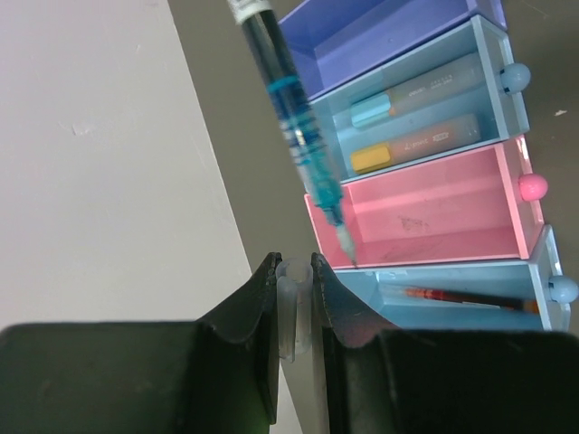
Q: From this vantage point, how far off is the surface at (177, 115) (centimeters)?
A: 48.9 centimeters.
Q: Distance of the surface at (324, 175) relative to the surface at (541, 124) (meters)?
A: Looks like 0.246 meters.
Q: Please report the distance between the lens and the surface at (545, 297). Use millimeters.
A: Around 219 millimeters.
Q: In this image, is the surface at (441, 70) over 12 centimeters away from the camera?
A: Yes.
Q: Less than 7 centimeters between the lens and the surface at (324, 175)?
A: No.
